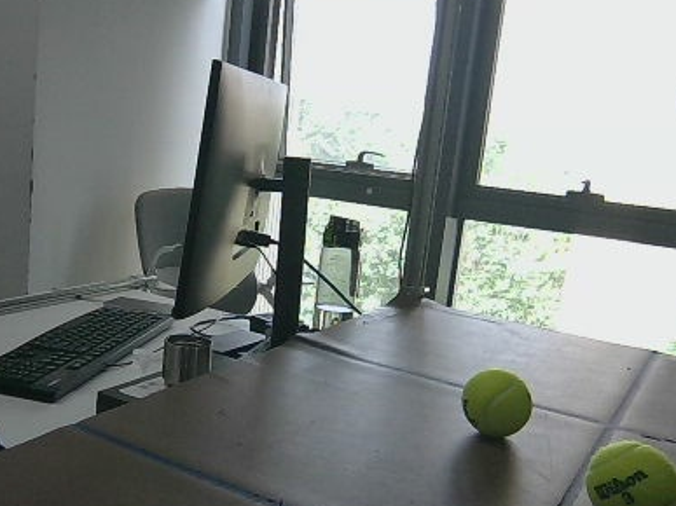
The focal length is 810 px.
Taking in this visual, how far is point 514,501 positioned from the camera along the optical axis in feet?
2.226

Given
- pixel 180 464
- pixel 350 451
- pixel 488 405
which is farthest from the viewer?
pixel 488 405

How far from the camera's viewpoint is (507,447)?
796 millimetres

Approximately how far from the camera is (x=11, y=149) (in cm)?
219.2

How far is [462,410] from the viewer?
34.80 inches

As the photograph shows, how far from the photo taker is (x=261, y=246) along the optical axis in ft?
4.112

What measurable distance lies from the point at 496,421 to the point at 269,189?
1.844 ft

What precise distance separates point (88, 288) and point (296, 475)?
106.3 centimetres

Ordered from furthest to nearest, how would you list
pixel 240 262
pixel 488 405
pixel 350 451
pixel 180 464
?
pixel 240 262 > pixel 488 405 > pixel 350 451 > pixel 180 464

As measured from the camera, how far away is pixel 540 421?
88.3 centimetres

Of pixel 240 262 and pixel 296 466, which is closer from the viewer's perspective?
pixel 296 466

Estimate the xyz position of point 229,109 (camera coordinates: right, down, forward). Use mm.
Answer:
(-136, -181, 1023)

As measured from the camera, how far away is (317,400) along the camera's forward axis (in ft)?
2.823

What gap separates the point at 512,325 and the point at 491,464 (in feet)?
1.960

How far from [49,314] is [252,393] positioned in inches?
28.24

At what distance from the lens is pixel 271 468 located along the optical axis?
679mm

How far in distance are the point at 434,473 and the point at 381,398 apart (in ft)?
0.607

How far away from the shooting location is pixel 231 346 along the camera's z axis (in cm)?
127.3

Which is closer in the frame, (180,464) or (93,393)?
(180,464)

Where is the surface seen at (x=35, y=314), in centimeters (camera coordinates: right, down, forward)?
(-54.5, 11.1, 142.1)

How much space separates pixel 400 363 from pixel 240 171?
0.345 meters

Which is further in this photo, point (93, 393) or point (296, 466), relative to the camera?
point (93, 393)

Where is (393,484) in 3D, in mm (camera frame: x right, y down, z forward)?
(46, 193, 679)
